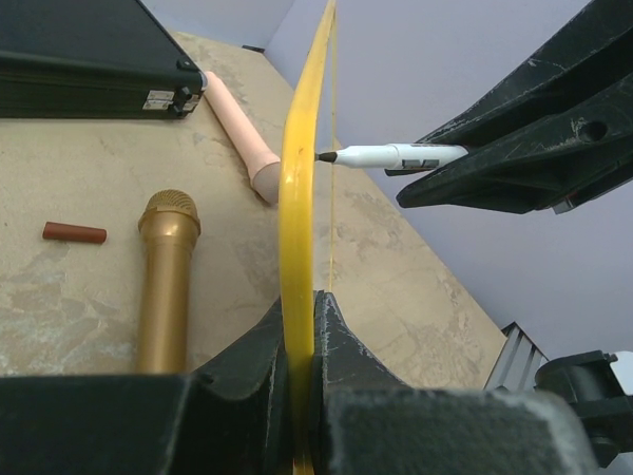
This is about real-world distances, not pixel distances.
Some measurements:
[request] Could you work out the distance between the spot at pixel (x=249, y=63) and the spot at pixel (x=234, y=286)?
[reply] 52.3 cm
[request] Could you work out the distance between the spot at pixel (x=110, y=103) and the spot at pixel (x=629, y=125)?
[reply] 42.5 cm
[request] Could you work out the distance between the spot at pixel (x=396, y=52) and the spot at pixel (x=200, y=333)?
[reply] 60.7 cm
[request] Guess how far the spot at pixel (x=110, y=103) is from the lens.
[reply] 41.1 cm
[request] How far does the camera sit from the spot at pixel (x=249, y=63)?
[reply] 75.6 cm
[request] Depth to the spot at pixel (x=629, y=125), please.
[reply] 14.8 cm
